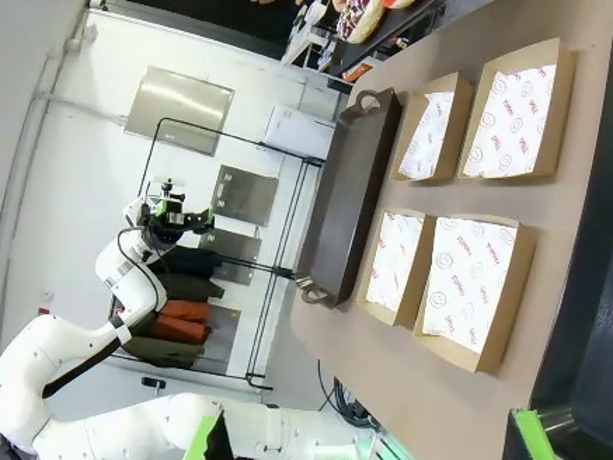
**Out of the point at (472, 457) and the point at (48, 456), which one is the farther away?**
the point at (48, 456)

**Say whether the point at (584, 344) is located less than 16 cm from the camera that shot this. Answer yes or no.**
no

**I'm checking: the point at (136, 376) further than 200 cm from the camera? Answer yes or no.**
yes

